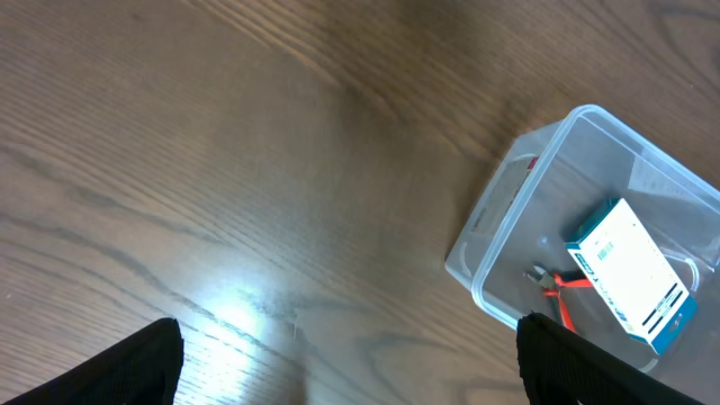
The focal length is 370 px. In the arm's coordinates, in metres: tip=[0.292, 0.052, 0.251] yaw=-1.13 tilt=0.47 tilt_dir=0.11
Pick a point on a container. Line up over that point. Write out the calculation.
Container: at (581, 162)
Going straight down, the gripper lands at: (317, 234)
Error right in the picture ~ 0.279 m
Error up in the picture ~ 0.075 m
Picture right, in the arm's axes = (cos(yaw), sin(yaw)) = (cos(-1.13), sin(-1.13)) = (0.427, -0.904)
Picture up, in the arm's axes = (-sin(yaw), cos(yaw)) = (0.904, 0.427)
Move = error right * picture right + error up * picture up = 0.279 * (0.427, -0.904) + 0.075 * (0.904, 0.427) = (0.187, -0.220) m
Target = tip + move = (0.292, 0.052) + (0.187, -0.220) = (0.479, -0.168) m
Distance to move = sqrt(0.187**2 + (-0.220)**2) = 0.289 m
Lined up before the move (within 0.02 m)? 0.289 >= 0.02, so no
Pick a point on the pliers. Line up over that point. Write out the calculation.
Pliers: at (548, 281)
Going straight down, the gripper lands at: (317, 234)
Error right in the picture ~ 0.245 m
Error up in the picture ~ -0.053 m
Picture right, in the arm's axes = (cos(yaw), sin(yaw)) = (cos(-1.13), sin(-1.13)) = (0.427, -0.904)
Picture up, in the arm's axes = (-sin(yaw), cos(yaw)) = (0.904, 0.427)
Move = error right * picture right + error up * picture up = 0.245 * (0.427, -0.904) + (-0.053) * (0.904, 0.427) = (0.057, -0.244) m
Target = tip + move = (0.292, 0.052) + (0.057, -0.244) = (0.349, -0.192) m
Distance to move = sqrt(0.057**2 + (-0.244)**2) = 0.251 m
Lined up before the move (within 0.02 m)? 0.251 >= 0.02, so no
